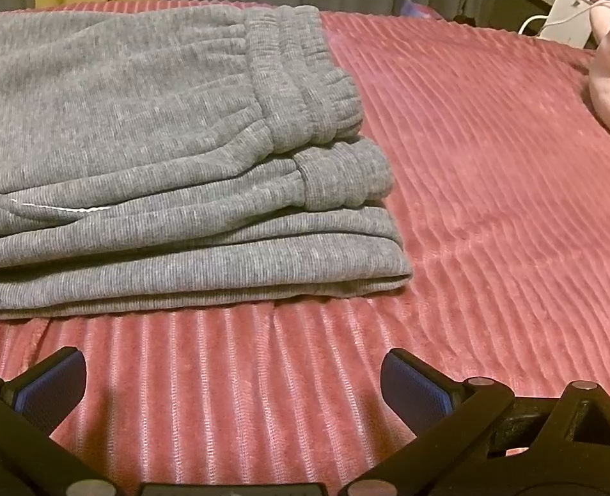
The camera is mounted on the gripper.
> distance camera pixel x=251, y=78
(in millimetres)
Pixel x=251, y=78 sits about 248 millimetres away.
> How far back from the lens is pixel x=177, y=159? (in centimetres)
Pixel x=177, y=159 sits about 21.1 centimetres away.
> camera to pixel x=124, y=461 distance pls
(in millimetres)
It's roughly 159 millimetres from the lens.
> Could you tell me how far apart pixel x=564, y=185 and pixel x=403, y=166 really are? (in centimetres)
They're about 14.6 centimetres apart.
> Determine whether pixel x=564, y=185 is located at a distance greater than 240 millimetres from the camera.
Yes
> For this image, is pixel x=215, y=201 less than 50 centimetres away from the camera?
Yes
